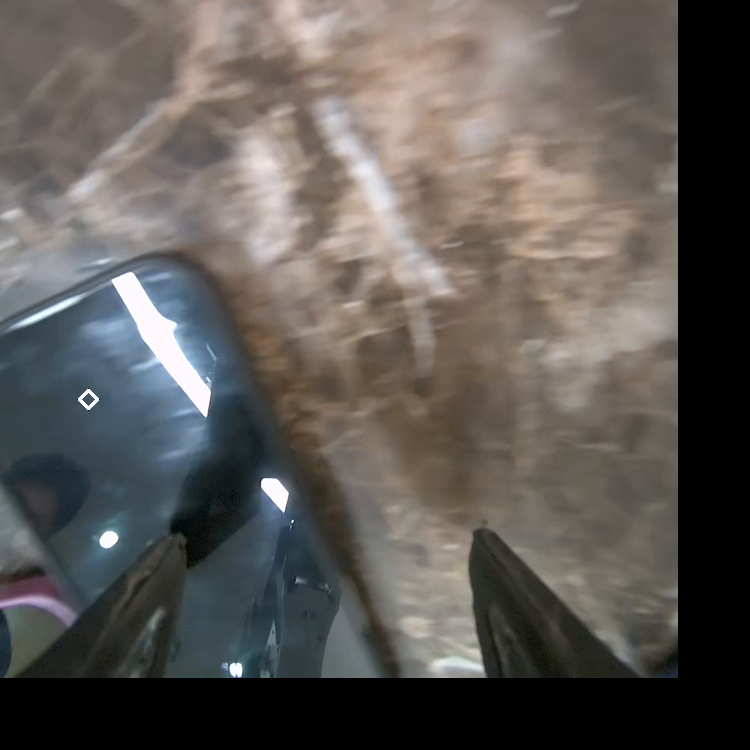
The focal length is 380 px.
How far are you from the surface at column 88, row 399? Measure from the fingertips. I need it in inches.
2.6 inches.

